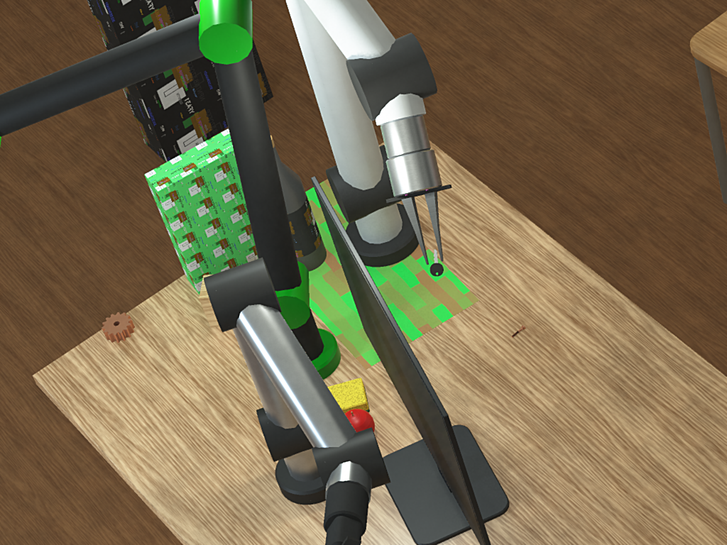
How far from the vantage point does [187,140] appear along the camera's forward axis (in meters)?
6.359

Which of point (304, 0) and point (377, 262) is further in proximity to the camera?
point (377, 262)

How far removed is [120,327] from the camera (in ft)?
16.011

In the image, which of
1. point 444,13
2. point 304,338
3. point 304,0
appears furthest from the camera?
point 444,13

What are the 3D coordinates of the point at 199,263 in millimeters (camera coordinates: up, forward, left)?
(16, 4869, 297)

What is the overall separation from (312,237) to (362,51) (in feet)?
2.190

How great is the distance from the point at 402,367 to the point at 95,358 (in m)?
0.862

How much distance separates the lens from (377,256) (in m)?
4.834

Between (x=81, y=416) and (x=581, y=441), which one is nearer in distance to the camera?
(x=581, y=441)

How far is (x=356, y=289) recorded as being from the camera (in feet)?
14.403

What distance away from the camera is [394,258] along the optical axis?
4841 mm

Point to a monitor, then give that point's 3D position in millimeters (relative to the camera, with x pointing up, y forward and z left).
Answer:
(436, 458), at (-298, 4302, -117)

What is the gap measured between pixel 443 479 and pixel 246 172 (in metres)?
0.608

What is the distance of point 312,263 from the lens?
4.883 m

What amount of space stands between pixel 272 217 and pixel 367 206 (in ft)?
1.181

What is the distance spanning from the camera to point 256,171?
4363 mm

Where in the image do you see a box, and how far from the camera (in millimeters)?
[204,208], 4801 millimeters

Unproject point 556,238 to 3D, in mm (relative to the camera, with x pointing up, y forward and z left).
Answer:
(74, 5887, -424)

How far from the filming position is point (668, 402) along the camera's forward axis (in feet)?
14.673
